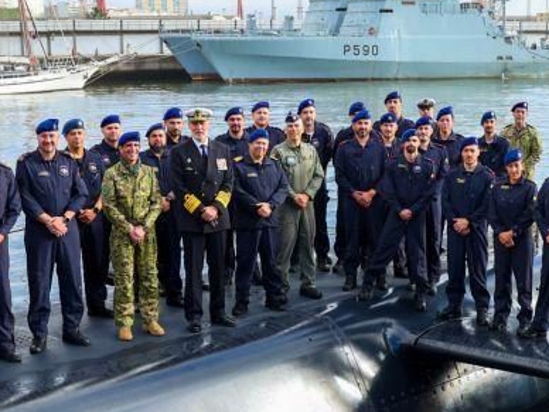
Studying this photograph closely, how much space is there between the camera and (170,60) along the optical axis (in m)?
64.7

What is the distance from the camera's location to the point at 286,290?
31.2 feet

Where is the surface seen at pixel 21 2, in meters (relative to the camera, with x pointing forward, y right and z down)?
(54.52, -12.44, -10.05)

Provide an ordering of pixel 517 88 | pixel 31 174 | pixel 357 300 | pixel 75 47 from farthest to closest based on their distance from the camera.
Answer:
pixel 75 47 > pixel 517 88 > pixel 357 300 > pixel 31 174

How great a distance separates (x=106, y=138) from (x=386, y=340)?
286cm

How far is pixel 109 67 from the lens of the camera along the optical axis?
61.3 m

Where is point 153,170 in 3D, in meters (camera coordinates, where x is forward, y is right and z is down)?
(8.37, -0.92, -0.27)

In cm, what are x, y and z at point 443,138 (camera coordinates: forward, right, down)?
(1052, 163, -65)

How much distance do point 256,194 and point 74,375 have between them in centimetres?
221

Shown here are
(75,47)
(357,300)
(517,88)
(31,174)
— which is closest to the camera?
(31,174)

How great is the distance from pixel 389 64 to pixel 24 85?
19.9m

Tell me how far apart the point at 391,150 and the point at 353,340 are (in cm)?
179

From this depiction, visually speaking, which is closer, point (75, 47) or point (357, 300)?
point (357, 300)

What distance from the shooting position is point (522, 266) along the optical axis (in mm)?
9092

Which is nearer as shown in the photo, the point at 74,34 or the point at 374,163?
the point at 374,163

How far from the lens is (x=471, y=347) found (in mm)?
8447

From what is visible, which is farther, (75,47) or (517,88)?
(75,47)

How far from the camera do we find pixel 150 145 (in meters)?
9.37

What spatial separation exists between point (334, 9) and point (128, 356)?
53123 millimetres

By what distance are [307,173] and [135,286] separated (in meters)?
1.90

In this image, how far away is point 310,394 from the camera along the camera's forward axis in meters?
8.22

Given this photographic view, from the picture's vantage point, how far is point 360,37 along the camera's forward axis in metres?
58.4

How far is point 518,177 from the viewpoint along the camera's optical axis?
28.7 feet
